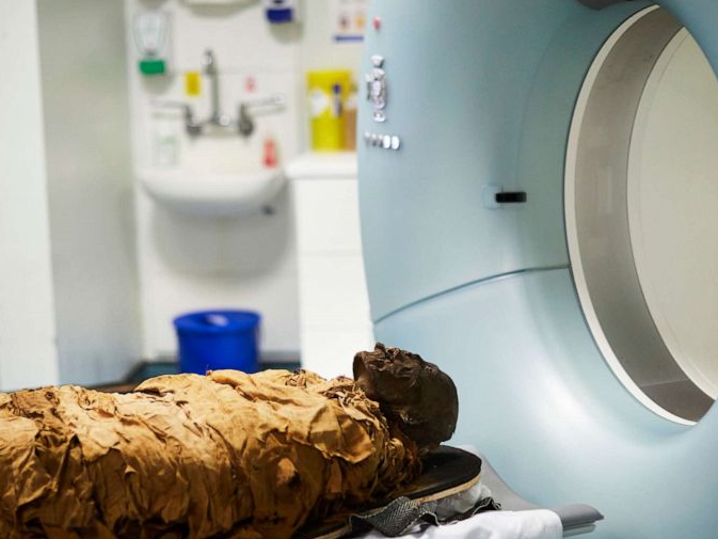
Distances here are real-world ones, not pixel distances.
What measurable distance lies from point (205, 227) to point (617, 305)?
2654 millimetres

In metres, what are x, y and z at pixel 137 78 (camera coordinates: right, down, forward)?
(-0.89, -0.76, 4.74)

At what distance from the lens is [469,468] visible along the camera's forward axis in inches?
82.8

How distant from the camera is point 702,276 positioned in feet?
7.87

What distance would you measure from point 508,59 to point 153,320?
2879mm

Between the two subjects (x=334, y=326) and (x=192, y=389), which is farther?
(x=334, y=326)

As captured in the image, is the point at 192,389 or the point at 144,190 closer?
the point at 192,389

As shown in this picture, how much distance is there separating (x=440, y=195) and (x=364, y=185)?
0.32 m

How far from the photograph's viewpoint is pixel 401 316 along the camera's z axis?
2717mm

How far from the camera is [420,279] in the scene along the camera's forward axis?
2632 mm

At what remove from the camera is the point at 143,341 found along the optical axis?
495 cm

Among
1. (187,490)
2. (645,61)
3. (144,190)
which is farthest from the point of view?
(144,190)

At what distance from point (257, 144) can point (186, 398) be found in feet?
9.11

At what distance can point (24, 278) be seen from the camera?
4.05 meters

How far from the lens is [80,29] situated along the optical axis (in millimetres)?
4234

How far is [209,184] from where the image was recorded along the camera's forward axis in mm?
4419

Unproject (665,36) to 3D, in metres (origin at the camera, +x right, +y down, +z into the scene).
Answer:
(0.61, -0.47, 2.35)

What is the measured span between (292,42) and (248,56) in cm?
19

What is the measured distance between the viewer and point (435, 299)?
2.59 metres

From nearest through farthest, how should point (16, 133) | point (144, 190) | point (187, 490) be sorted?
point (187, 490) < point (16, 133) < point (144, 190)

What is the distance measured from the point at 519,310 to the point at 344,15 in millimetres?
2485

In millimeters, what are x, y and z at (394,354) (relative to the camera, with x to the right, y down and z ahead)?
(65, 158, 2172)

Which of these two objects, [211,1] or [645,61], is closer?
[645,61]
